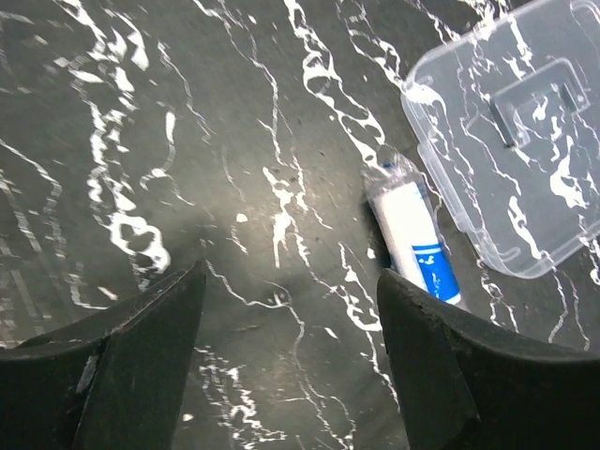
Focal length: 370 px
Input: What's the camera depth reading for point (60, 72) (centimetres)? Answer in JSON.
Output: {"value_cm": 21.8}
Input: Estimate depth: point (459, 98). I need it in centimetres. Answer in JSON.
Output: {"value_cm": 27.2}
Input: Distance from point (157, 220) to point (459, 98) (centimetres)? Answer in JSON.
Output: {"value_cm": 23.1}
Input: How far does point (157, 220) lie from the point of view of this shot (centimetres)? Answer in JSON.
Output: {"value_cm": 22.5}
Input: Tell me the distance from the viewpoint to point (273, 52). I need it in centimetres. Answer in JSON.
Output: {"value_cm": 24.5}
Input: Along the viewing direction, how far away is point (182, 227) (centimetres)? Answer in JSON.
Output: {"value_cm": 22.8}
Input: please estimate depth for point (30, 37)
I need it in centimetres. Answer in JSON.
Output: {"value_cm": 21.6}
